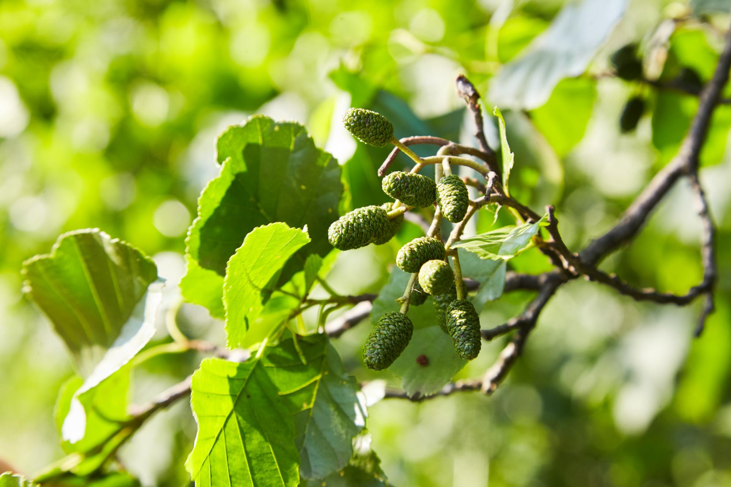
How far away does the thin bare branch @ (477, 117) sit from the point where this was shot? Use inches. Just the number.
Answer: 8.3
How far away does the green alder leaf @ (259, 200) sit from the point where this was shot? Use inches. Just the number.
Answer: 8.8
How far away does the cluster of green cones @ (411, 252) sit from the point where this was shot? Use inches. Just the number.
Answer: 6.9
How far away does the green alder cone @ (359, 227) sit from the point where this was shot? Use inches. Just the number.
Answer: 7.0
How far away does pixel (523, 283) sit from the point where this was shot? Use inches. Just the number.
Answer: 10.2
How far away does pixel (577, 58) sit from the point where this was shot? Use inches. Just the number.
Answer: 11.2
